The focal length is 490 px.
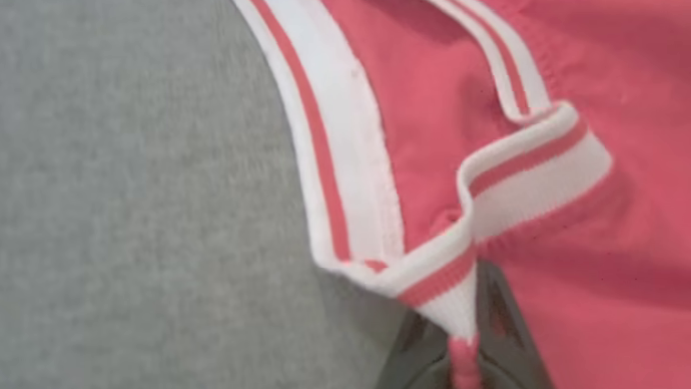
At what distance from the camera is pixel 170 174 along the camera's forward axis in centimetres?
12.0

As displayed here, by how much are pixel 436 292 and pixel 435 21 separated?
0.280ft

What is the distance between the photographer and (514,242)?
0.339 feet

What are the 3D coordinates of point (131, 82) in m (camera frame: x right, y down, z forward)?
(-0.051, -0.027, 0.136)

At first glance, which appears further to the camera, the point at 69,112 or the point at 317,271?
the point at 69,112

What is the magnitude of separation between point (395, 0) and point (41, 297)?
0.112 m

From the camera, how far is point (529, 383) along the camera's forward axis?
6.6cm

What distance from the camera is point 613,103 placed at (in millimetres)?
126

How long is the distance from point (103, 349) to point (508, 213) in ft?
0.275

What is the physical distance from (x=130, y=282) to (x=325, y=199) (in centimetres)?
4.2

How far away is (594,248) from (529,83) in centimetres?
4.9

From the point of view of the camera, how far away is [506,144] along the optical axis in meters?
0.106

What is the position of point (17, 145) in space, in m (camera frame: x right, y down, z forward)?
(-0.071, -0.010, 0.125)

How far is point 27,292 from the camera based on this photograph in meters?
0.106

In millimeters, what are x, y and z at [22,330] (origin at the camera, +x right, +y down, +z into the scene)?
(-59, 25, 102)

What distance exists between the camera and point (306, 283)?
0.106 metres

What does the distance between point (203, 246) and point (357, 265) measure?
0.033m

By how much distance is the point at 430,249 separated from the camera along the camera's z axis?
0.094 meters

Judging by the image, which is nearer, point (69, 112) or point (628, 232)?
point (628, 232)

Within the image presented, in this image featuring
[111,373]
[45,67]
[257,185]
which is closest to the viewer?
[111,373]

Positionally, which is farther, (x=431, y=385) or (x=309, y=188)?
(x=309, y=188)

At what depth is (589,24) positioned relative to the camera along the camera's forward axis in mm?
132

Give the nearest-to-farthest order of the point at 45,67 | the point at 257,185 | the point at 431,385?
the point at 431,385 < the point at 257,185 < the point at 45,67
